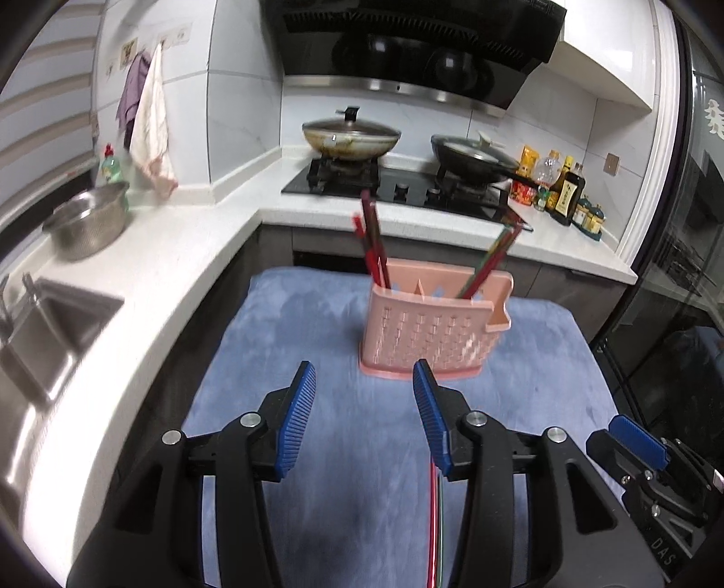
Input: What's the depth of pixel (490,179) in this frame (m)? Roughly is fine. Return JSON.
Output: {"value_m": 0.77}
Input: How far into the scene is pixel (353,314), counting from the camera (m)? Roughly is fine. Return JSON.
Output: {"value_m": 0.46}
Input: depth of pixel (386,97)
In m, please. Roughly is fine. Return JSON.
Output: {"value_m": 0.91}
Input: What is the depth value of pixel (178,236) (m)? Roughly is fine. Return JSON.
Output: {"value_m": 0.49}
